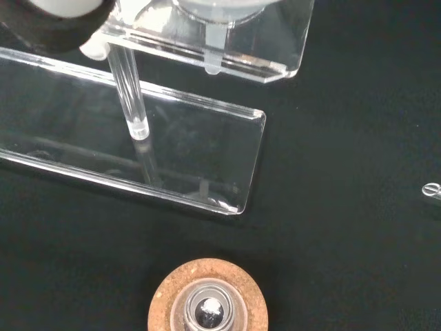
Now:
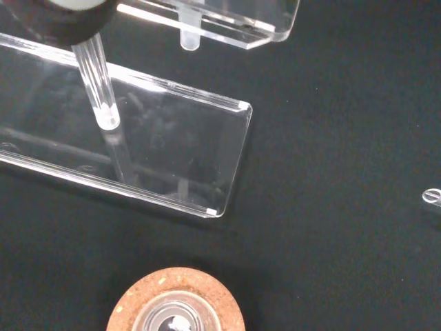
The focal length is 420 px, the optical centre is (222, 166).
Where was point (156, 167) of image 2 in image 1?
[182, 171]
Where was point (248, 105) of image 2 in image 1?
[262, 112]
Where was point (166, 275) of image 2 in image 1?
[197, 265]
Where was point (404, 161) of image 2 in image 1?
[406, 158]
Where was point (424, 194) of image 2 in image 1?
[424, 188]
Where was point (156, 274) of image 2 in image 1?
[188, 264]
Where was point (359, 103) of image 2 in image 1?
[363, 107]
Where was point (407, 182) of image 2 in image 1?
[408, 177]
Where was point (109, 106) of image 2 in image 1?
[141, 119]
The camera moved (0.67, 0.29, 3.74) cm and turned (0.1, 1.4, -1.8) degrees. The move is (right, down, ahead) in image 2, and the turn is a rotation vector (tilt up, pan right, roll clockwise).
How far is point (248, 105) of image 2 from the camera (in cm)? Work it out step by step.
Same point in image 1: (262, 112)
Lens distortion: small
Corrected for the turn = (262, 112) rotated by (-0.1, -1.4, 1.8) degrees = (253, 114)
Parallax in y = 114 - 105 = 9 px, too small to triangulate
Estimated depth ~ 33.3 cm
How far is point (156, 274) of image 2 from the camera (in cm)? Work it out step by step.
Same point in image 1: (188, 264)
Lens distortion: small
Corrected for the turn = (188, 264) rotated by (-0.1, -1.4, 1.8) degrees = (175, 264)
Parallax in x = 175 - 156 = 19 px
Pixels from centre = 175 - 222 = -47 px
Depth = (focal length * move right - pixels from centre * move ahead) / parallax = (420 * 0.67 - (-47) * 3.74) / 19 = (281.4 - (-175.78)) / 19 = 457.18 / 19 = 24.1 cm
